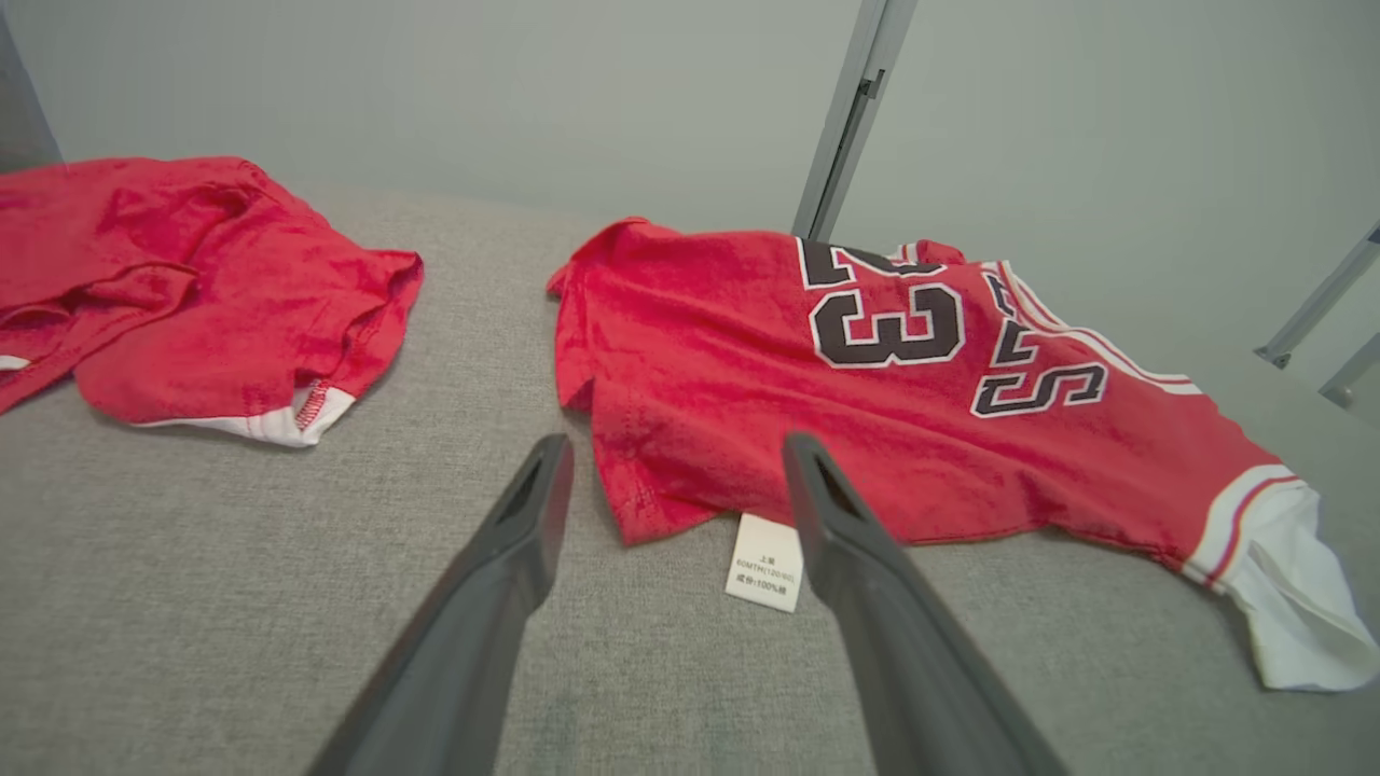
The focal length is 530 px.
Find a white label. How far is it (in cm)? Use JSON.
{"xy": [769, 564], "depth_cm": 19.0}
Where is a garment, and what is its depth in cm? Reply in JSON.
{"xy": [745, 335], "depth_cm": 28.2}
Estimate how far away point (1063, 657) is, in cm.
19.0
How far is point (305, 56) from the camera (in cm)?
56.0
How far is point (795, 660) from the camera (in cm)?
17.3
